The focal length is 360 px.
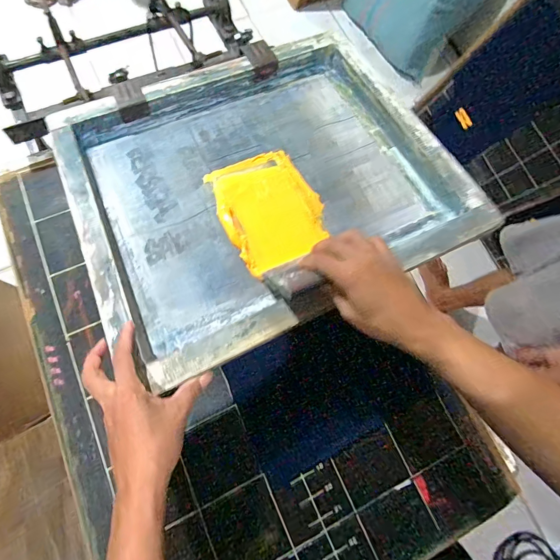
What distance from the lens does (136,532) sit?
33.0 cm

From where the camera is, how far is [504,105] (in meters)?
1.376

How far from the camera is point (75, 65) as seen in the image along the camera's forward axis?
1.420 meters

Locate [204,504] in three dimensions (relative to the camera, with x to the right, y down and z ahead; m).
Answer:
(-0.113, 0.307, 0.544)

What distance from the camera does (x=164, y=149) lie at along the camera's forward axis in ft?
1.864

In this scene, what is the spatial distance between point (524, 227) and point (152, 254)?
3.204 ft

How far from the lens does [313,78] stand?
0.662 metres

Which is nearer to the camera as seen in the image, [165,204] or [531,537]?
[165,204]

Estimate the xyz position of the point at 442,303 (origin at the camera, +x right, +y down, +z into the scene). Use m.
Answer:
(0.588, 0.066, 1.461)

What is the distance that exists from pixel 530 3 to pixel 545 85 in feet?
0.887

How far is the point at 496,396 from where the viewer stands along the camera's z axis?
0.370m

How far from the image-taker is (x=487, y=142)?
1.492 m

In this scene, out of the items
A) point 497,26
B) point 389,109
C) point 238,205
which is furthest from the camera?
point 497,26

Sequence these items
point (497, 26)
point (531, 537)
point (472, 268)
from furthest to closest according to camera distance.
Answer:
point (472, 268) > point (531, 537) > point (497, 26)

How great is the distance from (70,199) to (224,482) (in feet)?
1.527

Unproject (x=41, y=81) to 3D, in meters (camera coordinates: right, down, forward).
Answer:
(-0.866, -0.721, 1.108)

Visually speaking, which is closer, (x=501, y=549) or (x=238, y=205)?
(x=238, y=205)

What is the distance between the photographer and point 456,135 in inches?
61.20

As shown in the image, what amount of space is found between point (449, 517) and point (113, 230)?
648 millimetres

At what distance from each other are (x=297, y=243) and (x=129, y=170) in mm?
301

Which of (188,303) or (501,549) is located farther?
(501,549)

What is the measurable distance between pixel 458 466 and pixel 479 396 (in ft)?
1.062

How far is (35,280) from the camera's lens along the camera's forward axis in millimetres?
537
